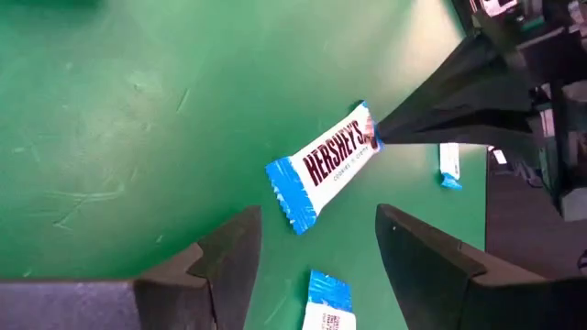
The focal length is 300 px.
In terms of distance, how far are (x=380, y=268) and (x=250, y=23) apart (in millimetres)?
139

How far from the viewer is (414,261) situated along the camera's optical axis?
0.260 ft

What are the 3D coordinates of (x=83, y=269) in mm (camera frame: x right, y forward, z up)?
(-48, 67, -23)

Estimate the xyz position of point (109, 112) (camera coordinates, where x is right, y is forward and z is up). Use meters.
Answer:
(-0.047, 0.075, 0.014)

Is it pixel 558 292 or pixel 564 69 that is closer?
pixel 558 292

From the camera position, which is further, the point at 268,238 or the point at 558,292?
the point at 268,238

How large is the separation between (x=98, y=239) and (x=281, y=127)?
0.241 feet

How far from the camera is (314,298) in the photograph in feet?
0.39

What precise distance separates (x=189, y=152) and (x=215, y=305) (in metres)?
0.05

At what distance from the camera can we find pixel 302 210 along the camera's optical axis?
0.12m

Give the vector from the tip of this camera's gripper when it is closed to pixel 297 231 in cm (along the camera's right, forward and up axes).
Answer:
(-0.9, 0.9, -0.6)

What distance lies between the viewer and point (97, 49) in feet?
0.24

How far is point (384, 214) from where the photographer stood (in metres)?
0.10

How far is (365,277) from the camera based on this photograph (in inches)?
6.01

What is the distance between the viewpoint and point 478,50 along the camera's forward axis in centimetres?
14.9

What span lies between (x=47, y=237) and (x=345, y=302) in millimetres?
111

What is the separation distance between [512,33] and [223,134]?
0.13 meters

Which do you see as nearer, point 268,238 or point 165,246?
point 165,246

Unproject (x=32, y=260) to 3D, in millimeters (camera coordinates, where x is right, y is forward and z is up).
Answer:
(-54, 61, -19)

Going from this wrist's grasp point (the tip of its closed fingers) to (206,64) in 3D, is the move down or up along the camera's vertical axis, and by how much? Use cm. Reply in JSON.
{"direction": "up", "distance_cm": 5.3}

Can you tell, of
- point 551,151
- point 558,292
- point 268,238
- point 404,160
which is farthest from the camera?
point 404,160

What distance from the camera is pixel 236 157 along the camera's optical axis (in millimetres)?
103

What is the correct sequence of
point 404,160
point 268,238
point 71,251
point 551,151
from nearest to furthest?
point 71,251
point 268,238
point 551,151
point 404,160

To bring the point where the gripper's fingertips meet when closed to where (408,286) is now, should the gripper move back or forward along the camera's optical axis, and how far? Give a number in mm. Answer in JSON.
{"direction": "back", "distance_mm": 27}

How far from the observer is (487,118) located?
0.494 feet

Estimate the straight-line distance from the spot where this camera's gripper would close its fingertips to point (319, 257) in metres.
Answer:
0.03
